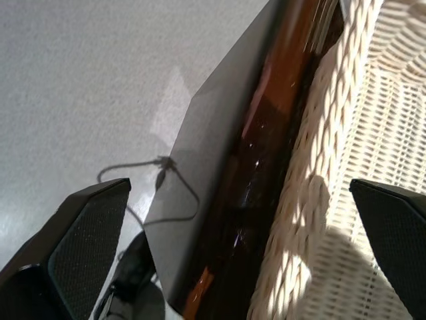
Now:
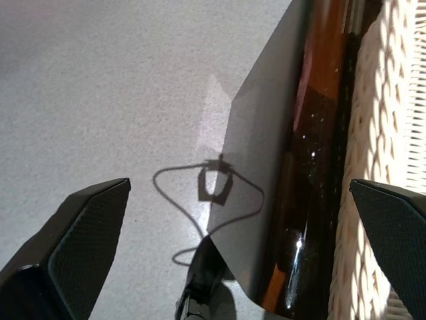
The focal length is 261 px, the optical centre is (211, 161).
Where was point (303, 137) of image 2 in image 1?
[250, 145]
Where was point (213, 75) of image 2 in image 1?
[177, 67]
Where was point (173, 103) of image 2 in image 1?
[130, 86]
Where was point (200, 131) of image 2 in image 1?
[153, 122]
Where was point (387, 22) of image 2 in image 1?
[344, 45]
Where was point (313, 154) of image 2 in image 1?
[257, 163]
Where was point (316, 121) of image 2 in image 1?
[265, 132]
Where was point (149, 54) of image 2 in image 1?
[113, 29]
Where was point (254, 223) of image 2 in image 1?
[188, 224]
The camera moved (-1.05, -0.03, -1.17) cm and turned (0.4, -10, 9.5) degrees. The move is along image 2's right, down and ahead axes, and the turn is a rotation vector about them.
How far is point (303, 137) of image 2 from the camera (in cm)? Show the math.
Match in image 1: (250, 145)
Lens distortion: small
Corrected for the turn = (250, 145) rotated by (-0.4, 10, -9.5) degrees = (295, 136)
Parallax in x = 295 - 303 = -8 px, too small to triangulate
Estimated depth ~ 19.5 cm
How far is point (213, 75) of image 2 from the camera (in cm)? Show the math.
Match in image 1: (177, 67)
Lens distortion: small
Corrected for the turn = (177, 67) rotated by (-0.4, 10, -9.5) degrees = (208, 73)
Parallax in x = 208 - 213 = -5 px, too small to triangulate
Estimated depth ~ 54.6 cm
